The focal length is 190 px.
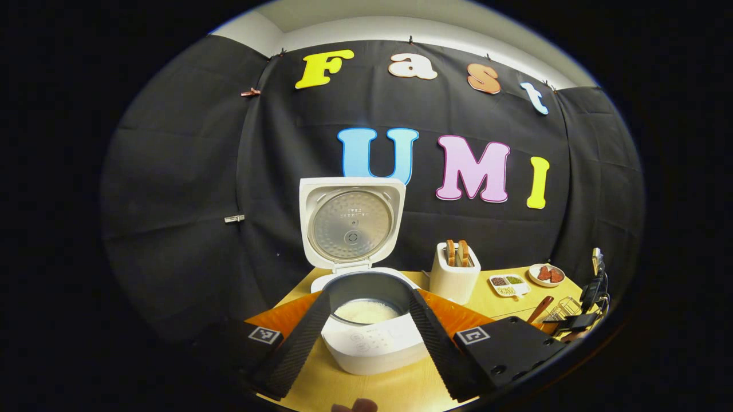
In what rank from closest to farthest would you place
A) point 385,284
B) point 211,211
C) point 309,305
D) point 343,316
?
1. point 309,305
2. point 343,316
3. point 385,284
4. point 211,211

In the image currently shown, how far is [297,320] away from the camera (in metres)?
0.09

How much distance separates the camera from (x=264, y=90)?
64.6 cm

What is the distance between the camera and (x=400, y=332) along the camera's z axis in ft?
0.66

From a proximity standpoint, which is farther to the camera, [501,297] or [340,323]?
[501,297]

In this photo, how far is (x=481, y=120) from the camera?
61.0cm

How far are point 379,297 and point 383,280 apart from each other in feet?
0.23

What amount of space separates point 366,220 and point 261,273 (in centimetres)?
78.2

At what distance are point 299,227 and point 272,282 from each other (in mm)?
418

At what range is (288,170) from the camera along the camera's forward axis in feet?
2.37

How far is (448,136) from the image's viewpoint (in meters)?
0.64

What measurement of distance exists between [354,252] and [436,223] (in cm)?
42.2

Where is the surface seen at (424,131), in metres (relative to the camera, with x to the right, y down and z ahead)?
(0.226, -0.357, 0.651)

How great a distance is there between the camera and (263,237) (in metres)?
0.79

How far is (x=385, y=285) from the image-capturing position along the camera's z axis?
0.43m

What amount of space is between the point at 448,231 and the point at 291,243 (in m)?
0.70

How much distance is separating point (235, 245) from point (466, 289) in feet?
3.18

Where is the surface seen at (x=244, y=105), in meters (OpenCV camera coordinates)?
(-0.636, -0.611, 0.630)

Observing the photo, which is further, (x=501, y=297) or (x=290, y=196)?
(x=290, y=196)

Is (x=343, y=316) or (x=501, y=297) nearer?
(x=343, y=316)

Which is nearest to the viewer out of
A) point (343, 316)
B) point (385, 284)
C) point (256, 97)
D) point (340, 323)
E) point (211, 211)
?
point (340, 323)

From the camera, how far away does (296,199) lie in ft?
2.44

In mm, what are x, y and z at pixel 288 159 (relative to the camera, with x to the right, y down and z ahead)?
(-347, -249, 713)
